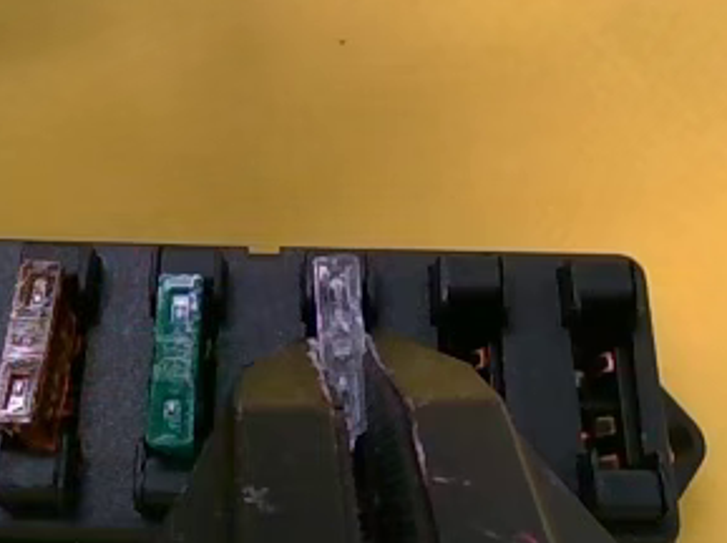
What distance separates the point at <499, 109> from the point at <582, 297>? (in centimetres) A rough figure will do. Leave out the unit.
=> 5
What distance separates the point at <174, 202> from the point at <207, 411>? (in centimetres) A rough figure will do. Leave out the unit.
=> 5
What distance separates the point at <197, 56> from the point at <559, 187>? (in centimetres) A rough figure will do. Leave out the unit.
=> 6
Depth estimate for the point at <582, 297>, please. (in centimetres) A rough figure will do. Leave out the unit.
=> 12
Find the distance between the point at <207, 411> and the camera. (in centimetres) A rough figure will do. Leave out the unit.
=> 11
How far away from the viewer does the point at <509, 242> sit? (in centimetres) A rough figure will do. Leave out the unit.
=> 15
